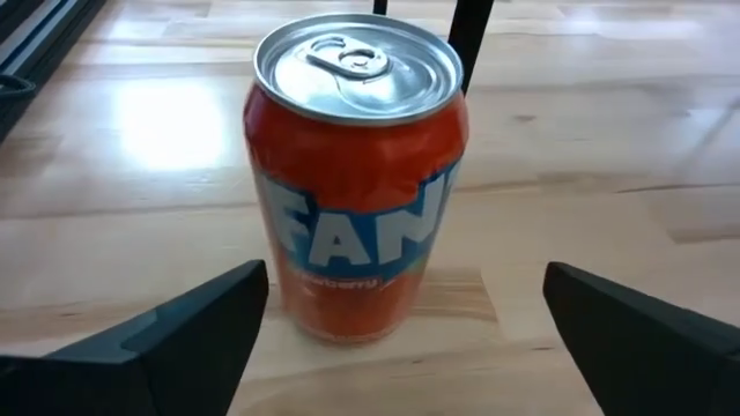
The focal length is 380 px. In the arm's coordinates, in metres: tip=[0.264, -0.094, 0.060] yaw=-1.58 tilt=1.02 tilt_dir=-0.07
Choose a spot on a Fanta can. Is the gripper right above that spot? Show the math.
Fanta can: pixel (355, 173)
Where the gripper would land: (378, 358)
Error right in the image: about -0.017 m
Error up in the image: about 0.016 m
Image right, in the arm's axes = (cos(yaw), sin(yaw)) = (cos(-1.58), sin(-1.58)) = (-0.009, -1.000)
Image up, in the arm's axes = (-sin(yaw), cos(yaw)) = (1.000, -0.009)
Move = error right * image right + error up * image up = -0.017 * (-0.009, -1.000) + 0.016 * (1.000, -0.009) = (0.016, 0.017) m
New position = tip + move = (0.264, -0.094) + (0.016, 0.017) = (0.280, -0.077) m
Length of the move = sqrt(0.016^2 + 0.017^2) = 0.023 m
Lined up (within 0.02 m)? 0.023 >= 0.02, so no
